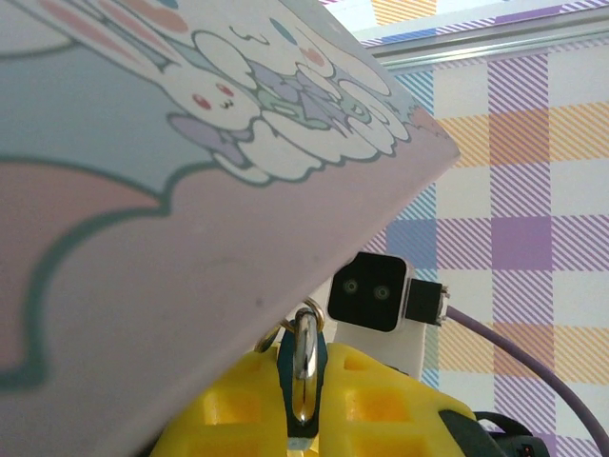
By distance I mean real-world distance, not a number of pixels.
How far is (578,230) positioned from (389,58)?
42.6 centimetres

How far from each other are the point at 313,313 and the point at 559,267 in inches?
26.31

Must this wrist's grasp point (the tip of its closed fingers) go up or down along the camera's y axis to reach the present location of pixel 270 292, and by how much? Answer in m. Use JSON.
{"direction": "up", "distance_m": 0.026}

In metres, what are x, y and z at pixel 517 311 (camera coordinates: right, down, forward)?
(0.364, 0.137, 0.617)

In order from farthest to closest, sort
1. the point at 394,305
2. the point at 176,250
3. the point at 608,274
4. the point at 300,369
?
the point at 608,274
the point at 394,305
the point at 300,369
the point at 176,250

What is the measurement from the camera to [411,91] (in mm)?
678

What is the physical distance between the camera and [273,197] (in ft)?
0.215

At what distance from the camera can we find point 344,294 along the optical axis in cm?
21.6

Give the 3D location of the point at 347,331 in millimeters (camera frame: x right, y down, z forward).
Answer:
(28, 59, 216)

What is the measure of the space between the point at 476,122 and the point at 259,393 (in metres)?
0.689

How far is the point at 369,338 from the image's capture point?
211 millimetres

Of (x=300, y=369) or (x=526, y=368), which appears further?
(x=526, y=368)

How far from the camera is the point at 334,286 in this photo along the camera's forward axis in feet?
0.718

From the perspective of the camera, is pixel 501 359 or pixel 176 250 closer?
pixel 176 250

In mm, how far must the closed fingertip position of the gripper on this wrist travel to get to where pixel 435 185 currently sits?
630

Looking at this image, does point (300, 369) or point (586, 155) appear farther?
point (586, 155)

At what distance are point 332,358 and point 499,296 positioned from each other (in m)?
0.641

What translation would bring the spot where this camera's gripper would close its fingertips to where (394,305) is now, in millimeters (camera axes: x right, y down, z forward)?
(52, 6, 113)

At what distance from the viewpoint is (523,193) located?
24.31 inches

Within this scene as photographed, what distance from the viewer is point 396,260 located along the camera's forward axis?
211 millimetres

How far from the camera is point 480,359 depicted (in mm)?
634

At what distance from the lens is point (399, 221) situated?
0.682 metres

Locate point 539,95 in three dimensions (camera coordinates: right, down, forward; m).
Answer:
(0.398, -0.222, 0.612)

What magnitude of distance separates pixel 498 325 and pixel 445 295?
0.503 metres

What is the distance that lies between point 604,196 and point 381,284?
0.576 metres

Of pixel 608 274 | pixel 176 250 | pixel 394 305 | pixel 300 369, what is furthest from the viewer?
pixel 608 274

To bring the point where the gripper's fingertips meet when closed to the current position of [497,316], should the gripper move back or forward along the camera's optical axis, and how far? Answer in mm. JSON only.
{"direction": "forward", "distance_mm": 534}
